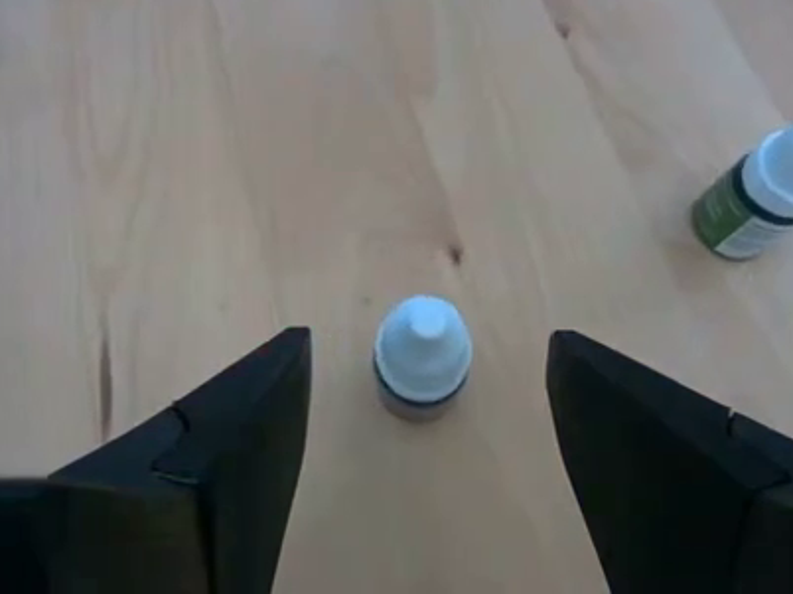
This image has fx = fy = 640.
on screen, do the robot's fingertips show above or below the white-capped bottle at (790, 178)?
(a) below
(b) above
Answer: a
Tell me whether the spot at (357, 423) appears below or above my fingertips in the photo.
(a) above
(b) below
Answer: b
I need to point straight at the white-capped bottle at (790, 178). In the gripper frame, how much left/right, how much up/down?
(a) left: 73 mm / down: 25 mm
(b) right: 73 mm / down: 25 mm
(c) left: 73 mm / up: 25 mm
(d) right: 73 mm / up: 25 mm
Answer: d
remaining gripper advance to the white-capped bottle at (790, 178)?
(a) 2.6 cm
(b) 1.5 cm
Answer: a
